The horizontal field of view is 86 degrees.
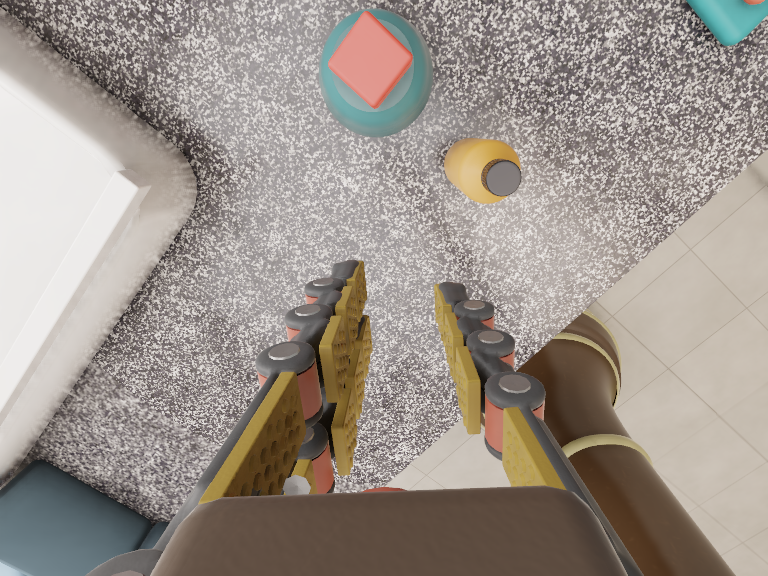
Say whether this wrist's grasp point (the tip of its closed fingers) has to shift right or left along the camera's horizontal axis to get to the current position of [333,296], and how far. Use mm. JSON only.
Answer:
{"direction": "left", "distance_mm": 24}

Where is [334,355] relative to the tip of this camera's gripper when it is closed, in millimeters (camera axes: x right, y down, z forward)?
(-20, 4, -58)

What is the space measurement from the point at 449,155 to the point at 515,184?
13.3cm

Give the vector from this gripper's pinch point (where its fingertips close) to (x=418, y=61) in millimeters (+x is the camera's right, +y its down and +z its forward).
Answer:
(23, -211, 191)

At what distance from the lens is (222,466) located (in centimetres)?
7.0

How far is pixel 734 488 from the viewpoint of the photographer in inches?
66.94

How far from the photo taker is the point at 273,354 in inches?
4.04

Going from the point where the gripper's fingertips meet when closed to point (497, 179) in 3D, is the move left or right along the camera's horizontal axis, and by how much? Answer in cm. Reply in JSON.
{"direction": "right", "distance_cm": 7.5}

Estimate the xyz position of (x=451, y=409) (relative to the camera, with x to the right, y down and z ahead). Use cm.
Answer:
(9.1, 16.5, 56.1)

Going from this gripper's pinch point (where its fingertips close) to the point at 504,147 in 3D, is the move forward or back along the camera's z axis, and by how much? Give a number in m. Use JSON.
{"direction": "forward", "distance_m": 0.162}

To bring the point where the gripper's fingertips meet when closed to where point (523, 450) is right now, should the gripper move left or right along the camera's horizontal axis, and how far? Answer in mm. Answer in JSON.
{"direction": "right", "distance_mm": 22}

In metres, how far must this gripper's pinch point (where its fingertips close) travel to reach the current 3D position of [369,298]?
0.339

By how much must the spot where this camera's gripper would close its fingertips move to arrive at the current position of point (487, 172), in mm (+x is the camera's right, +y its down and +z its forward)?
(67, -98, 130)

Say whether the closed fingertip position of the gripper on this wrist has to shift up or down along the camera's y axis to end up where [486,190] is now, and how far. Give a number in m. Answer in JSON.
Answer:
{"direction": "up", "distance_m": 0.093}

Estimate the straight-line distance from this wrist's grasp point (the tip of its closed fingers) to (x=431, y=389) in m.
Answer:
0.405

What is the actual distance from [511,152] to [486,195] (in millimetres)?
38

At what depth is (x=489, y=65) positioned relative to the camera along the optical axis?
1.361 feet

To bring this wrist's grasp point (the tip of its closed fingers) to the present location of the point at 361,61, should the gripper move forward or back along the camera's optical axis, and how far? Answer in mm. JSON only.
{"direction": "forward", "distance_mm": 155}

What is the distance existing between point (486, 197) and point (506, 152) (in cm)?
3.8

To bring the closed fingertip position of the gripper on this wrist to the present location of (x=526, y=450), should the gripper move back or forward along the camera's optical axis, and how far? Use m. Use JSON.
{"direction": "back", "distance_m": 0.082}
